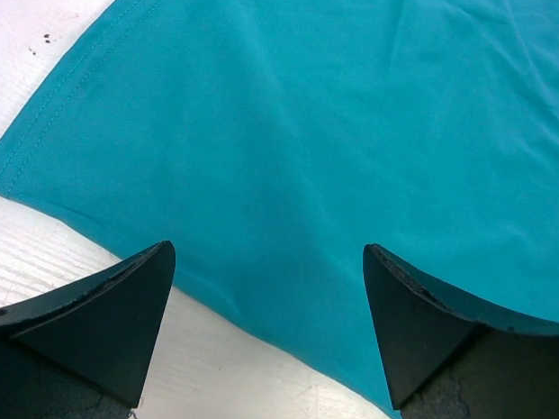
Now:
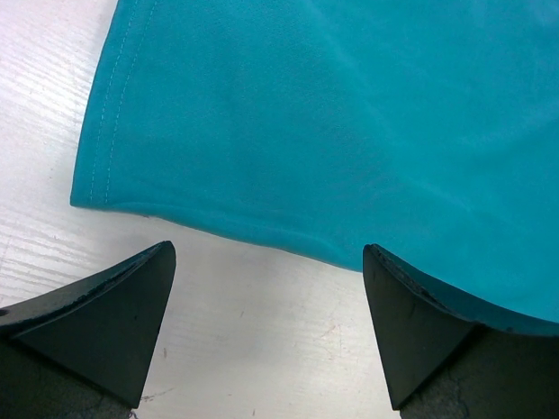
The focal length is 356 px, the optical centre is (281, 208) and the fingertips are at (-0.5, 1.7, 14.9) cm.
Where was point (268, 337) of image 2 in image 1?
[245, 390]
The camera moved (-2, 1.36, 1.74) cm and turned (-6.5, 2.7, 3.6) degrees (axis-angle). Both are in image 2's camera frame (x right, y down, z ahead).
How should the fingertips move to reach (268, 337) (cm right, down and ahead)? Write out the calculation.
In image 1: (245, 390)
Lens distortion: small
With the camera's turn undone = (245, 390) rotated by (6.5, -2.7, -3.6) degrees = (240, 345)
Disparity in x = 240 - 268 = -28 px
Pixels from centre = 240 - 281 = -41 px
Depth = (focal length * move right - pixels from centre * move ahead) / disparity = (356 * (-2) - (-41) * 1.74) / (-28) = (-712 - (-71.34)) / (-28) = -640.66 / (-28) = 22.9 cm
Right of the camera = (x - centre x) * depth / focal length = (268 - 281) * 22.9 / 356 = -0.8 cm
Down from the camera = (y - centre y) * depth / focal length = (337 - 208) * 22.9 / 356 = 8.3 cm
From the fingertips = (right, down, depth) - fingertips = (-0.8, 8.3, 22.9) - (-0.5, 1.7, 14.9) = (-0.3, 6.6, 8.0) cm
Between the fingers? no
